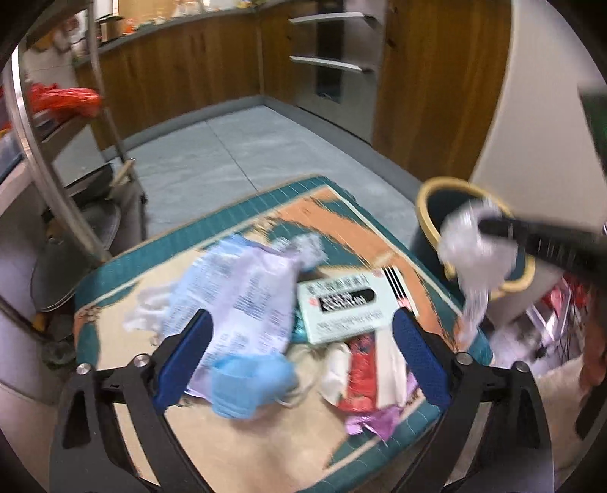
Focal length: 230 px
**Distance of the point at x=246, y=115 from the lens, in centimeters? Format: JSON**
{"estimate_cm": 133.0}

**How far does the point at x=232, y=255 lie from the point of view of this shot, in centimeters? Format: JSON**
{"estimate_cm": 24.8}

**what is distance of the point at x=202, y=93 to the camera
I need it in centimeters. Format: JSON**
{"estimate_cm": 118.0}

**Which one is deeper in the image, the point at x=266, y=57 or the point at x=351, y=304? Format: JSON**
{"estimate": "point at x=266, y=57"}

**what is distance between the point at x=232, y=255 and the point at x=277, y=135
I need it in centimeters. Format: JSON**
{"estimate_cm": 102.9}

